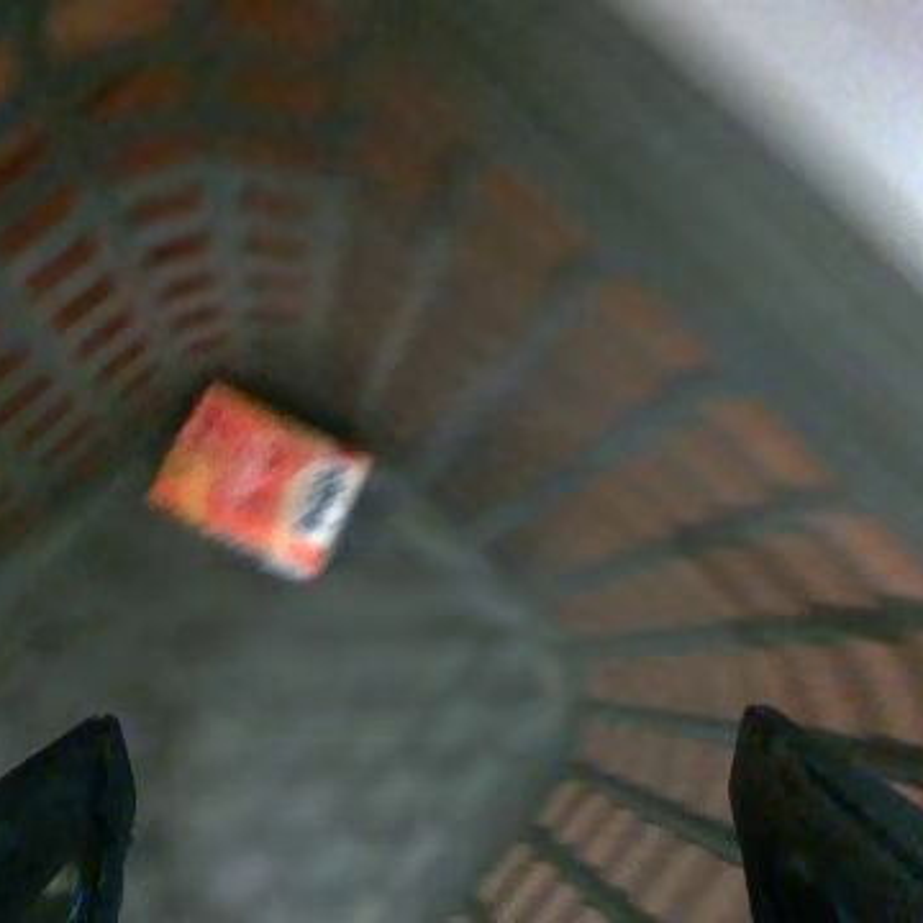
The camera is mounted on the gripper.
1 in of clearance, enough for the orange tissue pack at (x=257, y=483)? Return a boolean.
false
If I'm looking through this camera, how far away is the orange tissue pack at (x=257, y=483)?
approx. 0.33 m
